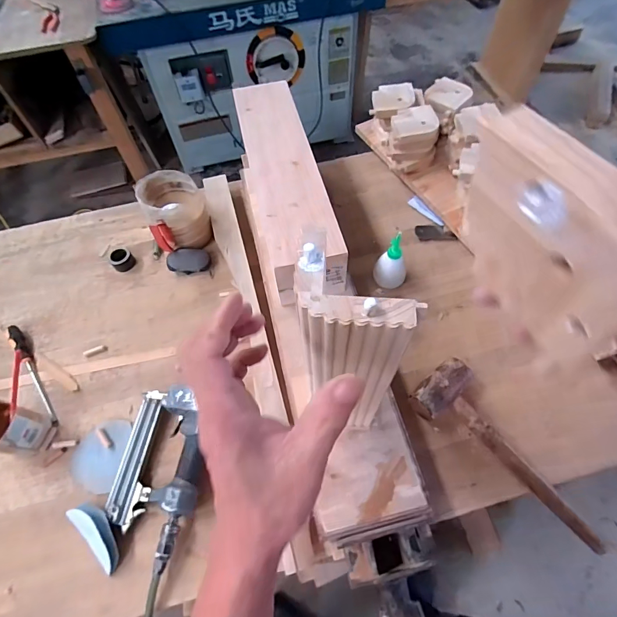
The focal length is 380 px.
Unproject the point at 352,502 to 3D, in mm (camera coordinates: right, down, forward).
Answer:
(61, 271, 532)

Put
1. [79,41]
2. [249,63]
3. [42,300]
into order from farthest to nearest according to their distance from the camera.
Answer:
[249,63], [79,41], [42,300]

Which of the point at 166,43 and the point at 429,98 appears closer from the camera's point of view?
the point at 429,98

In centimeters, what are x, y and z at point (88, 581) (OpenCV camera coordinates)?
(-32.1, 39.8, 55.4)

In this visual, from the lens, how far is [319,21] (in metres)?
1.449

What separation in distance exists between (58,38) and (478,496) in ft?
5.829

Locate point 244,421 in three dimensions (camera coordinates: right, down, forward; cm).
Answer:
(-3.7, 6.4, 21.8)

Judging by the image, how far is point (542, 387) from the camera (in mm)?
674

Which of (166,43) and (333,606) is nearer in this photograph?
(333,606)

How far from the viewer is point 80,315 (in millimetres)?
768

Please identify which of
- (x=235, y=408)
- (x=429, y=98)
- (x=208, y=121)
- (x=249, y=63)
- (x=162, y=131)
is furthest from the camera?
(x=162, y=131)

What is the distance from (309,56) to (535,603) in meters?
2.071

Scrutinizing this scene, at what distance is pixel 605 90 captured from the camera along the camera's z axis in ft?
6.010

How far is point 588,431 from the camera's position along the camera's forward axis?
25.54 inches

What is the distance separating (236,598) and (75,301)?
735 millimetres

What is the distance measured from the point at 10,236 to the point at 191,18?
1017mm

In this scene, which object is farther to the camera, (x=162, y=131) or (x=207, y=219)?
(x=162, y=131)

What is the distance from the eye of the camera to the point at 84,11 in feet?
4.396

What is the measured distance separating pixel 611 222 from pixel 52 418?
789 mm

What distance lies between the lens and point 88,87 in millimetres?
1436

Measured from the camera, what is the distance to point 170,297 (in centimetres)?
78.9

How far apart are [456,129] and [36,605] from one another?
3.645 feet

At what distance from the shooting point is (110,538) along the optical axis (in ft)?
1.795
